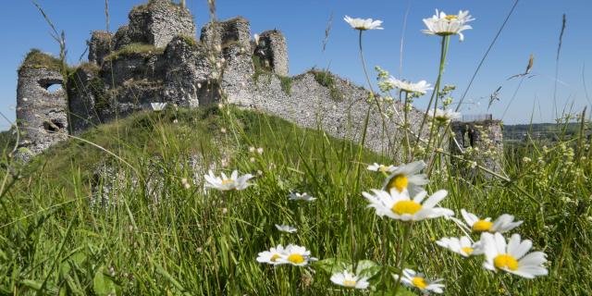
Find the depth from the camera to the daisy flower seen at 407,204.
32.6 centimeters
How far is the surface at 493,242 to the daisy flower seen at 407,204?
5.0 centimeters
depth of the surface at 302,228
35.5 centimeters
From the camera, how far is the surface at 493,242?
32.5 centimeters
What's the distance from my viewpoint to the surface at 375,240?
35.5 centimeters
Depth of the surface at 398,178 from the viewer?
33.0 centimeters
